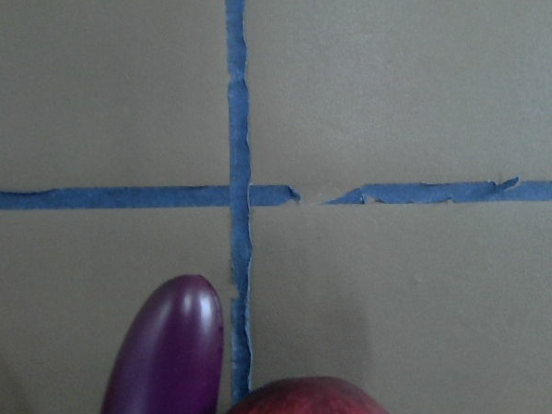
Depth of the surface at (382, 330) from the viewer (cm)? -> 19.5 cm
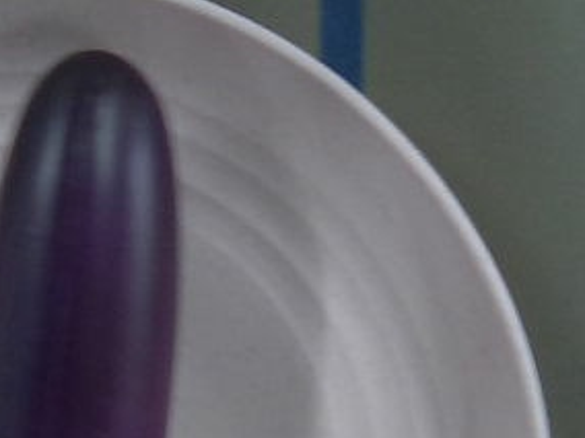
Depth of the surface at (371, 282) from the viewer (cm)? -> 21.5 cm
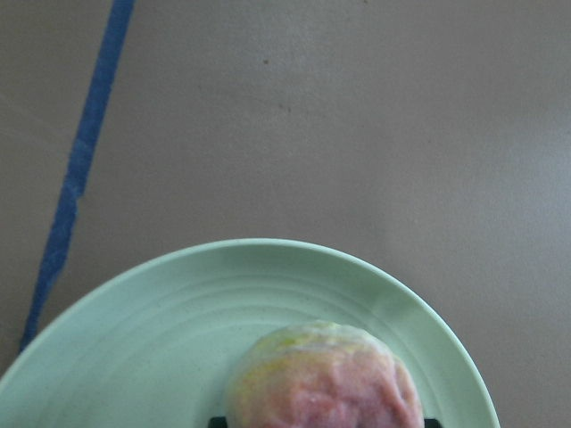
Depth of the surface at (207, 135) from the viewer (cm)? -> 20.8 cm
